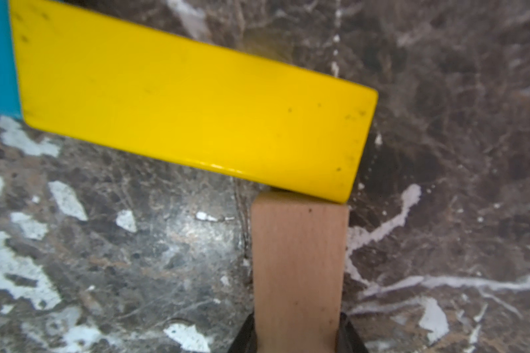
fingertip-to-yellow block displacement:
left: 0.044 m / up: 0.087 m / back: 0.001 m
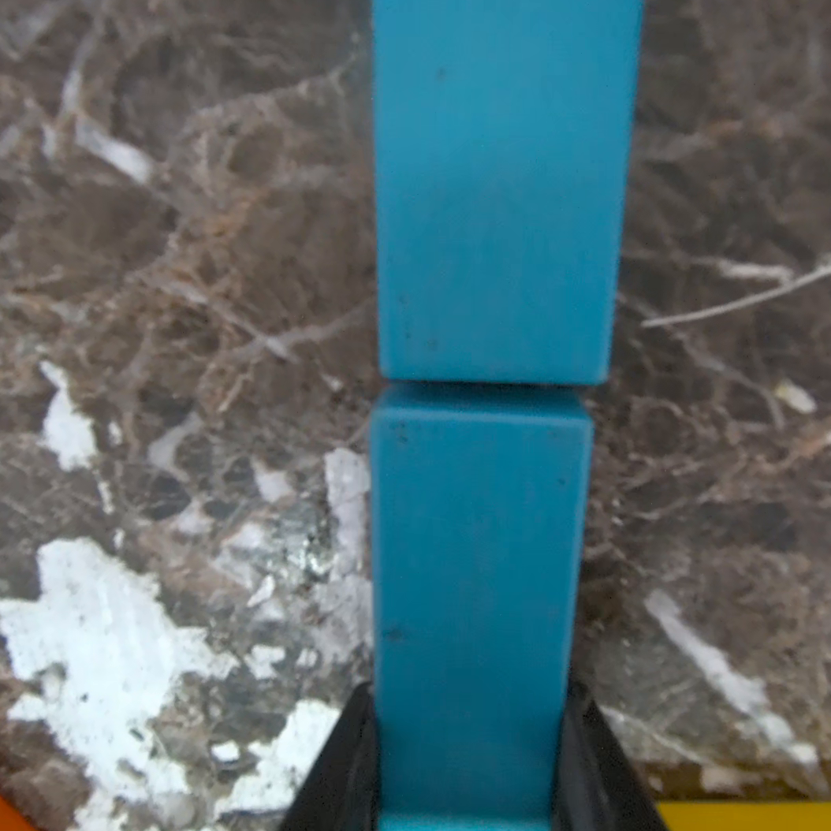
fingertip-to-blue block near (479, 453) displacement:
right: 0.001 m / up: 0.053 m / back: 0.005 m
